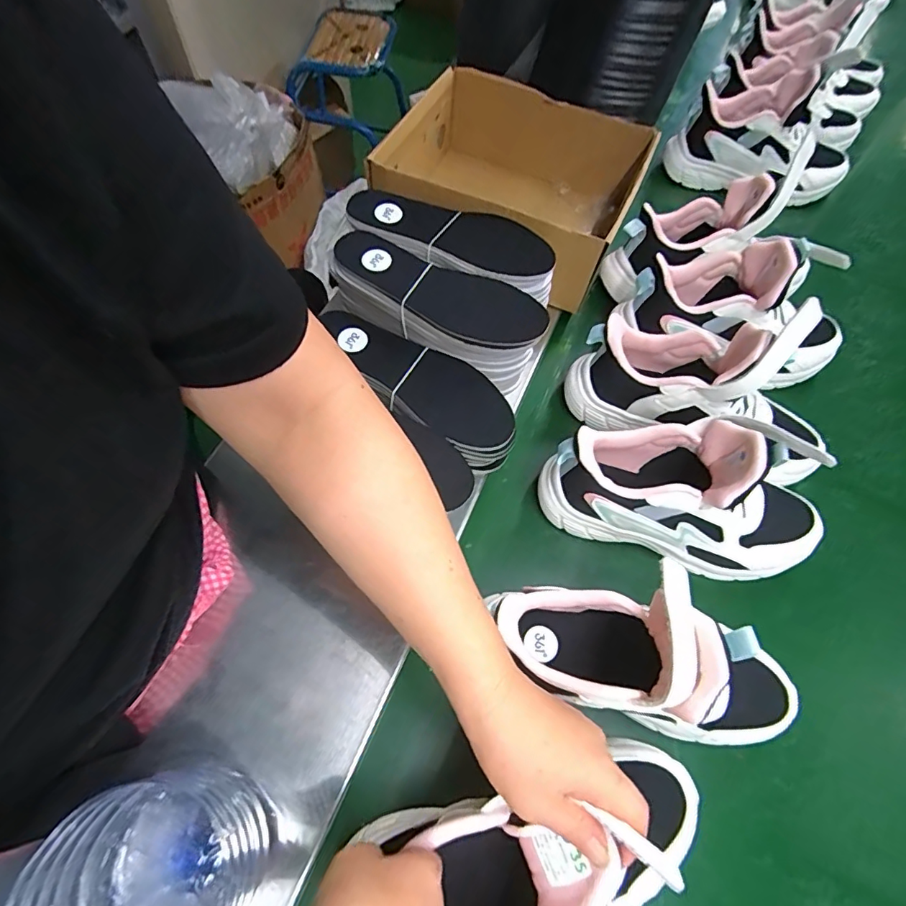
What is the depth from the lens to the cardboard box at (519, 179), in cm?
58.6
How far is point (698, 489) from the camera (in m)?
0.378
